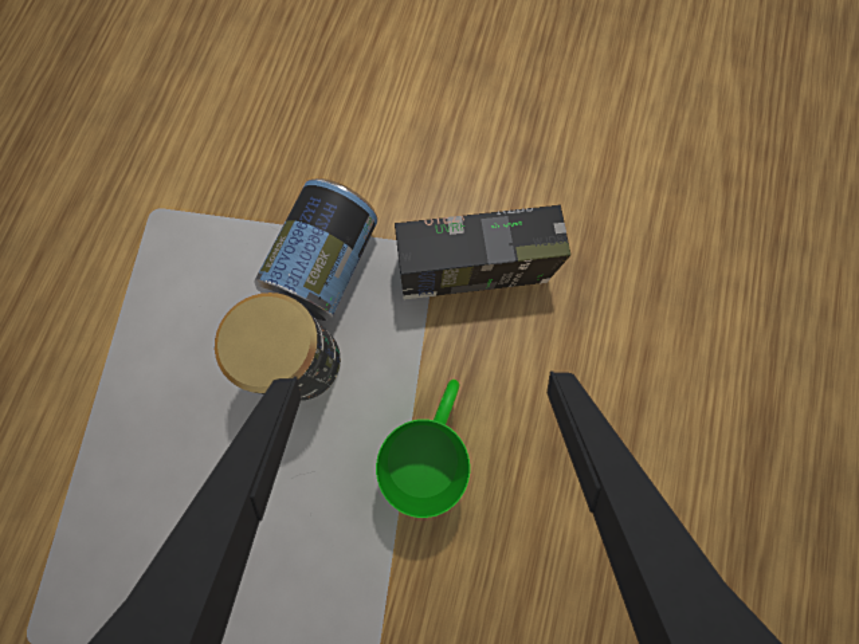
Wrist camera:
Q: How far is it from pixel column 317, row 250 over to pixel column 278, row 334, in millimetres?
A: 90
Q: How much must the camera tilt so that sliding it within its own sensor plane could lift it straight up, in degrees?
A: 77
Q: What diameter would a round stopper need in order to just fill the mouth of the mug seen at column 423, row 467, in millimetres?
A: 70
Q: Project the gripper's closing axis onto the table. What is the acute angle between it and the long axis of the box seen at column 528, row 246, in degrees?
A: 6
